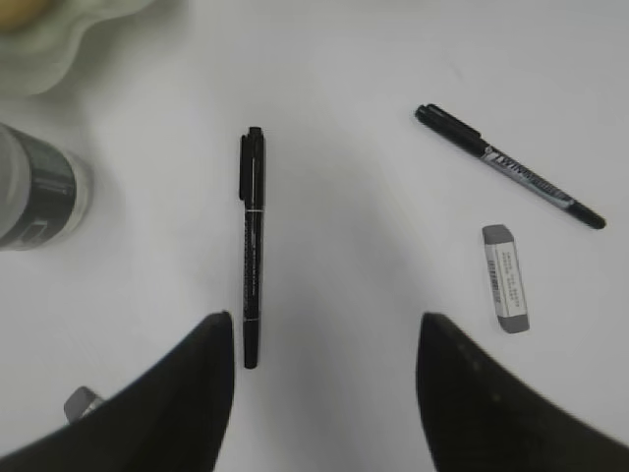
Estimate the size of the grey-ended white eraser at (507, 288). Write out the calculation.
True size ≈ 6.5 cm
Endpoints: (496, 225), (515, 333)
Size in the image = sqrt((515 - 496)^2 + (333 - 225)^2) = 110 px
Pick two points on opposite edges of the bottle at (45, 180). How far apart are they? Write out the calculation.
True size ≈ 5.0 cm
Endpoints: (45, 143), (45, 243)
Size in the image = 243 - 143 = 100 px
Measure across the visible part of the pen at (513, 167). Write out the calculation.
True size ≈ 13.7 cm
Endpoints: (419, 108), (604, 225)
Size in the image = sqrt((604 - 419)^2 + (225 - 108)^2) = 219 px
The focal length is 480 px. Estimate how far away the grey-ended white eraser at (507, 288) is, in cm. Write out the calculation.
Depth = focal length * true size / size in the image = 480 * 6.5 / 110 = 28.4 cm
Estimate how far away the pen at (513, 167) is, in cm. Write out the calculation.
Depth = focal length * true size / size in the image = 480 * 13.7 / 219 = 30.0 cm
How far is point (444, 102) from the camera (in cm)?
30.1
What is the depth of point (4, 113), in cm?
27.1
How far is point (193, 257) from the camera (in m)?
0.28
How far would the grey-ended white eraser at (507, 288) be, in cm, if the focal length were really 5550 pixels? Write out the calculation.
Depth = focal length * true size / size in the image = 5550 * 6.5 / 110 = 328.0 cm
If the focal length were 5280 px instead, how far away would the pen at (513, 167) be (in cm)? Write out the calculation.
Depth = focal length * true size / size in the image = 5280 * 13.7 / 219 = 330.3 cm
